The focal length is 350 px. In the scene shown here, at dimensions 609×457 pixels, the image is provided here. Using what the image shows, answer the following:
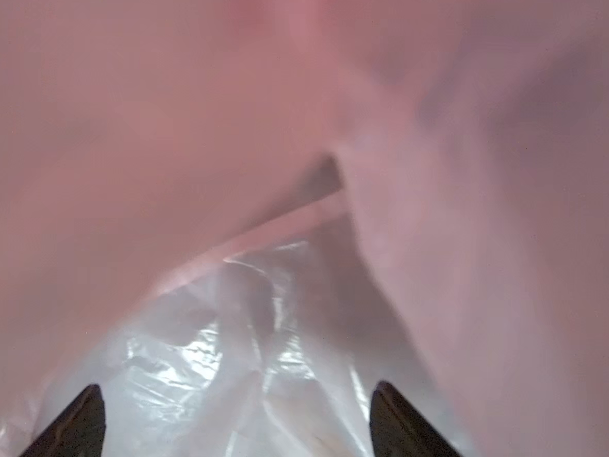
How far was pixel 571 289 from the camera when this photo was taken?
0.141 metres

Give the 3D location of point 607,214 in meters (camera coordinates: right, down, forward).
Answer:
(0.098, -0.005, 0.139)

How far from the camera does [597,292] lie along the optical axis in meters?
0.139

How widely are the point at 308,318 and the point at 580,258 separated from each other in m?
0.095

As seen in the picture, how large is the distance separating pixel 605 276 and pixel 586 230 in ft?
0.048

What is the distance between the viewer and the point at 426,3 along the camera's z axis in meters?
0.153

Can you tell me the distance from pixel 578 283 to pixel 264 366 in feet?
0.385

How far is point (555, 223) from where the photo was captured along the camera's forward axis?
14.2 centimetres

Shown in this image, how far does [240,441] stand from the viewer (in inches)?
6.23

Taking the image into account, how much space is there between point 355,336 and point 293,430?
4.6 centimetres

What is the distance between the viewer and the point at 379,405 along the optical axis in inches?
3.79

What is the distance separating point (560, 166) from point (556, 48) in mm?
40

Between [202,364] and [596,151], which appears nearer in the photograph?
[596,151]

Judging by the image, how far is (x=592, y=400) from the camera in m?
0.138

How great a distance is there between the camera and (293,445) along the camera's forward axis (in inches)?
6.09

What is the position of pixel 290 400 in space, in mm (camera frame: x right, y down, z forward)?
(-8, 69, 156)

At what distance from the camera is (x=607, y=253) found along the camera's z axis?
0.139m

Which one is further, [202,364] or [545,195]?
[202,364]

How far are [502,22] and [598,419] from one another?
0.434 feet

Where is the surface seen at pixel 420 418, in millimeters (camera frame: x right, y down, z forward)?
(24, 39, 86)
